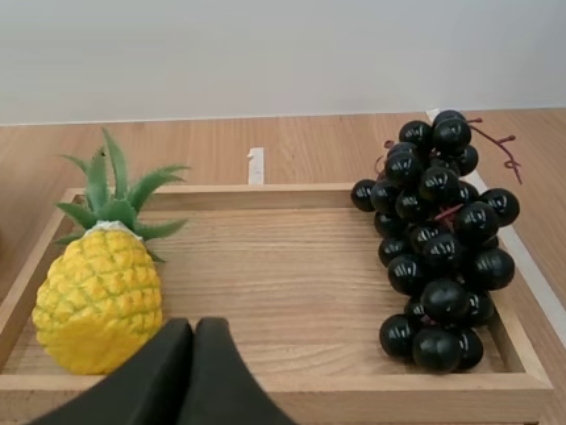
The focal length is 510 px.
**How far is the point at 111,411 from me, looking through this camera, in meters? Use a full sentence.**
The point at 111,411 lies at roughly 0.068 m from the camera.

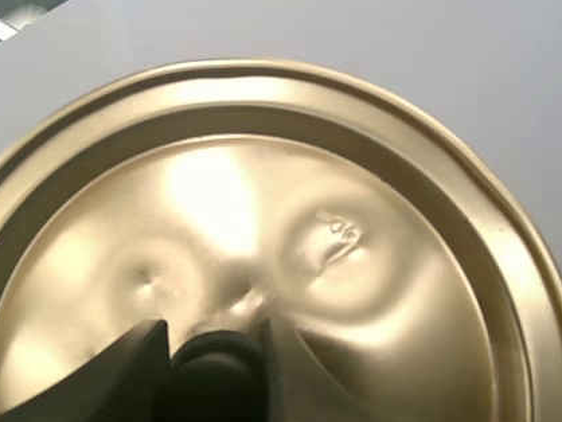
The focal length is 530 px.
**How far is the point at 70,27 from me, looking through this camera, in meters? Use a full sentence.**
The point at 70,27 lies at roughly 0.324 m from the camera.

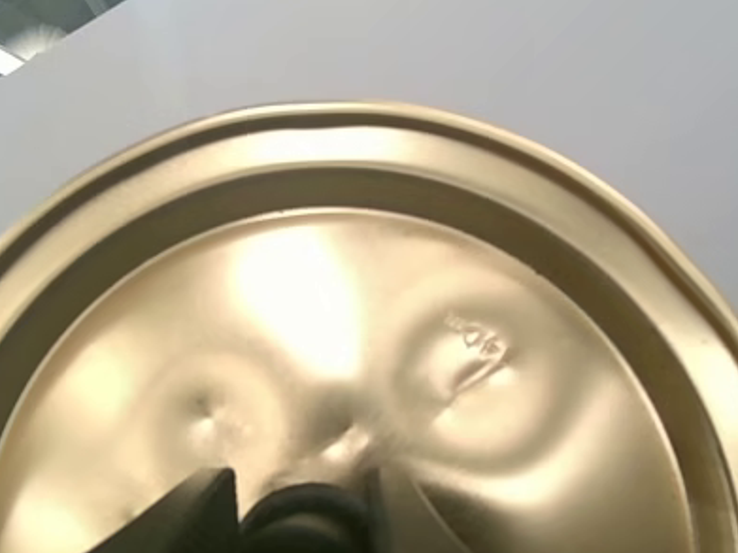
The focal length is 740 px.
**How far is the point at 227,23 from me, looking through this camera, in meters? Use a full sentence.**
The point at 227,23 lies at roughly 0.342 m from the camera.

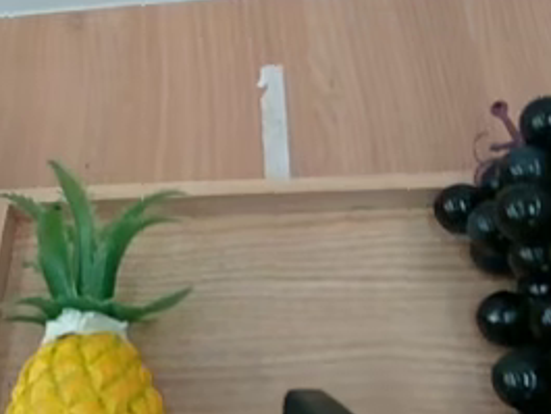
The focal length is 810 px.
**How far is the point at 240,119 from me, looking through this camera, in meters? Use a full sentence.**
The point at 240,119 lies at roughly 0.408 m from the camera.

